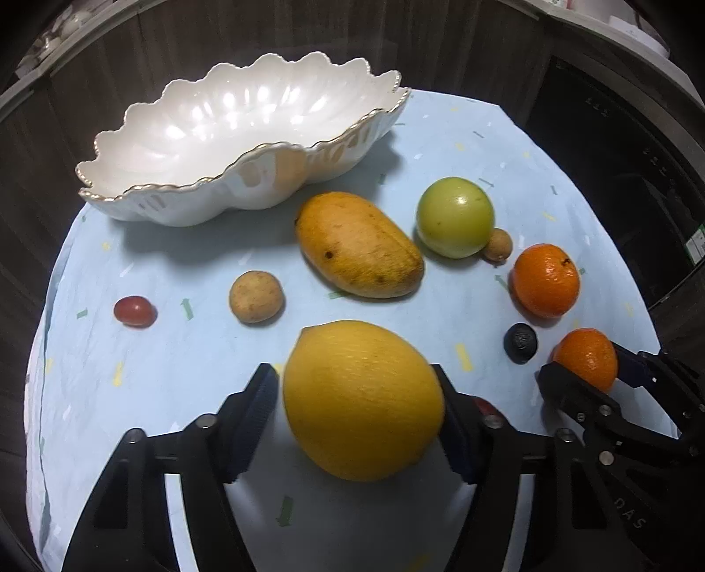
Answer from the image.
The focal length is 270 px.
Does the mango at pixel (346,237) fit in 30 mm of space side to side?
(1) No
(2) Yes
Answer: 1
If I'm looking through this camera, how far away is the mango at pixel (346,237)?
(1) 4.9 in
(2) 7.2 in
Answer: 1
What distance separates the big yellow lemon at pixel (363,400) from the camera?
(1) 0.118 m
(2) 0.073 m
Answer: 2
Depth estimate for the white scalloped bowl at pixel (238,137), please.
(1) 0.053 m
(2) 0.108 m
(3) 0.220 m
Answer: 3
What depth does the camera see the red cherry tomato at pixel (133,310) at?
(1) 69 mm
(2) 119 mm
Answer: 2
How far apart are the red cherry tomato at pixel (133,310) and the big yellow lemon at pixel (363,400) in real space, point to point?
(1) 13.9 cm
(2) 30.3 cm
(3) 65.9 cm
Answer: 1
